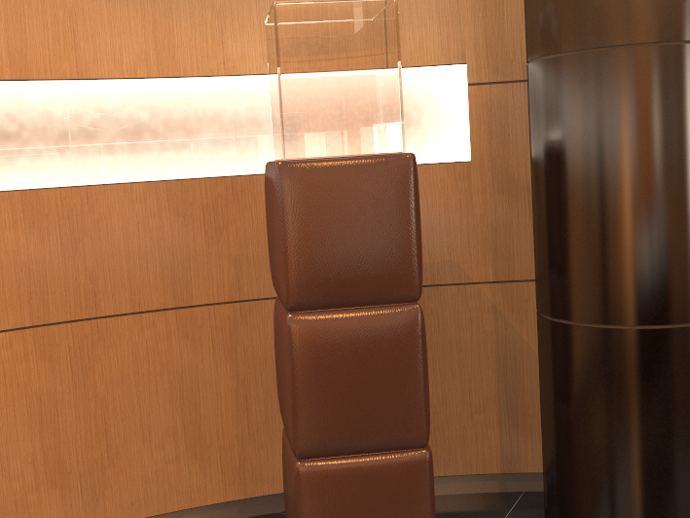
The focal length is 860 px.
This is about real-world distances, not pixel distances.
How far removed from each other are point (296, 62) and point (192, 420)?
1.58 meters

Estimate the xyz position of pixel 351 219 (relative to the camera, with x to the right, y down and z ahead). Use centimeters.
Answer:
(2, -13, 275)

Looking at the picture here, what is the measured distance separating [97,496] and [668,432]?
2.10m

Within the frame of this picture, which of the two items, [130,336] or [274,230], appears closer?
[274,230]

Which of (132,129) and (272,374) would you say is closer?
(132,129)

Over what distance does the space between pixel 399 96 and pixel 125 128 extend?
1.16 meters

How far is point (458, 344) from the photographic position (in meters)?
3.72

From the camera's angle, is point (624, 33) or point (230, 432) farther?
point (230, 432)

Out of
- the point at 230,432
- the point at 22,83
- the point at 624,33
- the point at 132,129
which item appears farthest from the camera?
the point at 230,432

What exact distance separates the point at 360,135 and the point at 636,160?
2.75 ft

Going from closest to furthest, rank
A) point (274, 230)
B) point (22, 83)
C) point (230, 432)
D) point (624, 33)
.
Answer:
point (624, 33) → point (274, 230) → point (22, 83) → point (230, 432)

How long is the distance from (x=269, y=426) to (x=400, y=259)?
120 cm

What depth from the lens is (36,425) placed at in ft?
10.6

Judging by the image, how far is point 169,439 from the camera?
3.49 m

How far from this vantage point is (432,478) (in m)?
2.91

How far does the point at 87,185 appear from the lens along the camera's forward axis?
3265mm

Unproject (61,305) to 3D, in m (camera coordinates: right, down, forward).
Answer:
(-1.08, 0.18, 3.25)

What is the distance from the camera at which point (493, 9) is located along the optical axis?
355 cm

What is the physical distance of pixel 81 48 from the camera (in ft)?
10.5

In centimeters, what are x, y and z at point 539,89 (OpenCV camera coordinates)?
(62, -54, 278)

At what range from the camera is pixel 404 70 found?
3.58 metres

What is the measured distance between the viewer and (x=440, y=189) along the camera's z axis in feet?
11.9

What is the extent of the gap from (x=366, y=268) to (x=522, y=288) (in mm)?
1136
